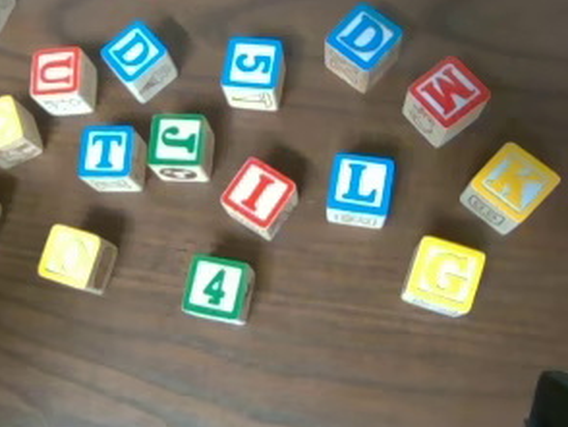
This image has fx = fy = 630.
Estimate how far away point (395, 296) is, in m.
0.330
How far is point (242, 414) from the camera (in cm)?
33.2
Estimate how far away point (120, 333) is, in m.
0.357
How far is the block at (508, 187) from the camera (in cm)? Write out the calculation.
True size: about 3.9 cm
Opposite edges: (479, 217), (536, 160)
Apparent size = sqrt((536 - 479)^2 + (217 - 160)^2) = 81 px
Depth = focal length * true size / apparent size = 630 * 3.9 / 81 = 30.3 cm
